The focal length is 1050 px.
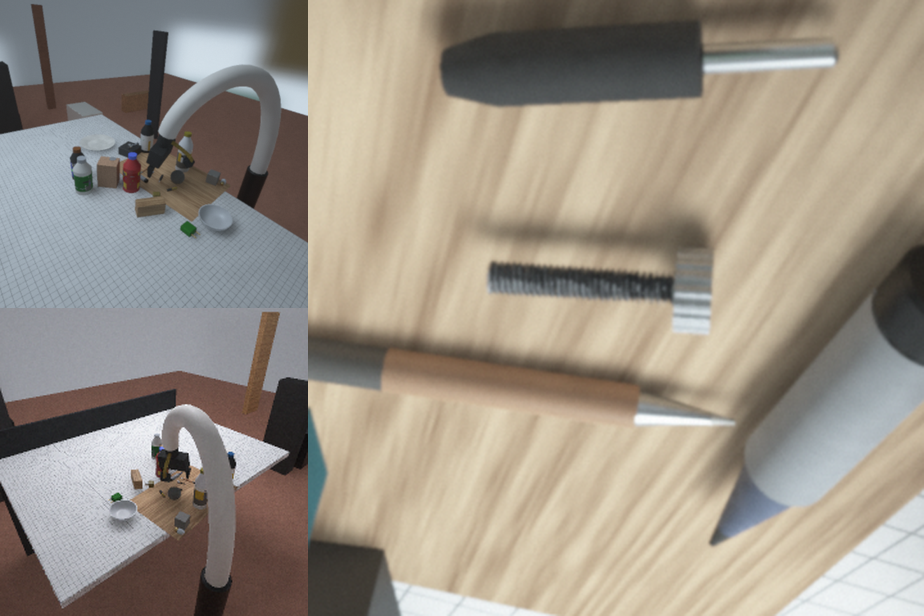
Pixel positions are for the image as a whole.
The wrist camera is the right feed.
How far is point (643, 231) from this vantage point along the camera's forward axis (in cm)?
17.6

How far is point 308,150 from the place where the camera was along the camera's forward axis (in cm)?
16.9

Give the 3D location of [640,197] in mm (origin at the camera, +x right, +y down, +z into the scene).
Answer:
(4, -18, 169)

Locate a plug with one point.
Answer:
(611, 64)

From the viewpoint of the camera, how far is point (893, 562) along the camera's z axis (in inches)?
10.32

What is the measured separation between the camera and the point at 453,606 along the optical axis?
0.315 m

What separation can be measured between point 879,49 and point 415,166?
74 millimetres

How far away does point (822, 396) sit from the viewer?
0.603ft

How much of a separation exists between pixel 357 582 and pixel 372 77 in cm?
16.8

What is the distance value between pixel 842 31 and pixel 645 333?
0.246 feet

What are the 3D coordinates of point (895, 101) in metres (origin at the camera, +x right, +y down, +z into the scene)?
(0.040, -0.029, 0.149)

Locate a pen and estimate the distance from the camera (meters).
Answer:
(361, 366), 0.204 meters

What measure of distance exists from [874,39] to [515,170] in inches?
2.32

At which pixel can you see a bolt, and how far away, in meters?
(629, 286), 0.174 meters

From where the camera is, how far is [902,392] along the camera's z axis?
173 mm

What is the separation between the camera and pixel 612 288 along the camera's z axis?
174 mm

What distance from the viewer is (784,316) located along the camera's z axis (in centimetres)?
19.0

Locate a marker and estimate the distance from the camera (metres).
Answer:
[864, 382], 0.174 metres
